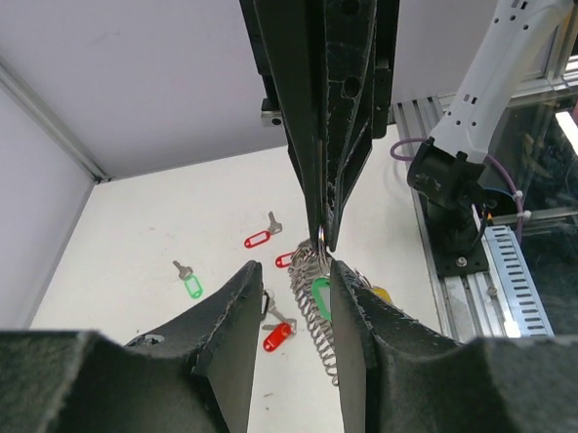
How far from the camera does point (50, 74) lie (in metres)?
0.75

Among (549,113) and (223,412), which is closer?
(223,412)

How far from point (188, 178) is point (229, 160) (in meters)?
0.10

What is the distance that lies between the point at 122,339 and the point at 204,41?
531 mm

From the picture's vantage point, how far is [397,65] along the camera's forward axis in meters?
0.72

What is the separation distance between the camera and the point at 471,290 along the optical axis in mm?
511

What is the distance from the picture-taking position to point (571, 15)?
0.62 metres

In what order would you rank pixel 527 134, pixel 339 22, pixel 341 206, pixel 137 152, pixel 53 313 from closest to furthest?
pixel 339 22 < pixel 341 206 < pixel 527 134 < pixel 53 313 < pixel 137 152

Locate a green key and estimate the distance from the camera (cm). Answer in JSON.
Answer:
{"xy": [189, 283], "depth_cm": 65.0}

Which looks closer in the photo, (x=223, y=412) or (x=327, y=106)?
(x=223, y=412)

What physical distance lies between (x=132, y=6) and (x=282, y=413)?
2.214 feet

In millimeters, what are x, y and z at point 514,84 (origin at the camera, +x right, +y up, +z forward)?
(251, 148, 420)

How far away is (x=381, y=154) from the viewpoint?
0.71 metres

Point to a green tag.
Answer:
[321, 296]

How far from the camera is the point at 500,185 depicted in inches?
23.39

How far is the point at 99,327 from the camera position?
651 mm

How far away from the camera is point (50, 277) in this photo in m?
0.76

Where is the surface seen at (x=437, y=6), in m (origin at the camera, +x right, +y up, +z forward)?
(0.247, 0.349, 0.629)

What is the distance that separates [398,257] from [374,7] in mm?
456
